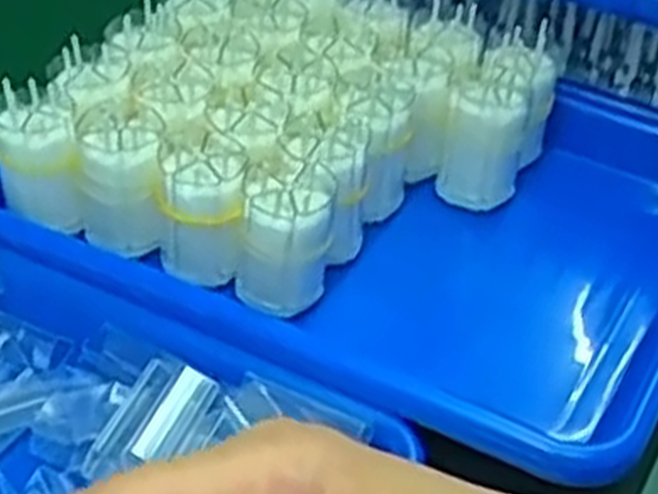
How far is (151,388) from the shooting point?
476 millimetres

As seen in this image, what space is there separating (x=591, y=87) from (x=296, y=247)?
263 millimetres

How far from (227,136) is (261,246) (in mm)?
60

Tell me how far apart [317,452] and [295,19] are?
434 millimetres

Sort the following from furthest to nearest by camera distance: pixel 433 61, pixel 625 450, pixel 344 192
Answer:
pixel 433 61 > pixel 344 192 > pixel 625 450

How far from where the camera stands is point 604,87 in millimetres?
688

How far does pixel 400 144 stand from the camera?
56.4 centimetres

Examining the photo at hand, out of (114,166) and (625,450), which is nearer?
(625,450)

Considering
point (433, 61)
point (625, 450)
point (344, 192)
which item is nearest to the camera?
point (625, 450)

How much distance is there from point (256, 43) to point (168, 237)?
0.118 meters

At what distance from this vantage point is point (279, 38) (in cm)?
60.0

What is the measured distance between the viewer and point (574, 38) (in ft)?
2.408

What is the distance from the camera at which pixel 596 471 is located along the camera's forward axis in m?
0.451

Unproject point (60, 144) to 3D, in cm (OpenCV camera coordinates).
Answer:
(-12.0, -4.5, 53.0)

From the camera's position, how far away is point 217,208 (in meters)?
0.514

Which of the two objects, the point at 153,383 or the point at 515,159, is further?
the point at 515,159

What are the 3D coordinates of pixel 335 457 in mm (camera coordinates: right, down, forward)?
(1, 38, 210)

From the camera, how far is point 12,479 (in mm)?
454

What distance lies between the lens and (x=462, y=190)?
594 millimetres

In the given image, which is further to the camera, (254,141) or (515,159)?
(515,159)

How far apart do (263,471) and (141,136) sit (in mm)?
346

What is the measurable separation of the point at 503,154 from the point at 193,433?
0.717 feet

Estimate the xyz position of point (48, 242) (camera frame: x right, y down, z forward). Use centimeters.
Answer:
(-12.5, -0.2, 52.6)
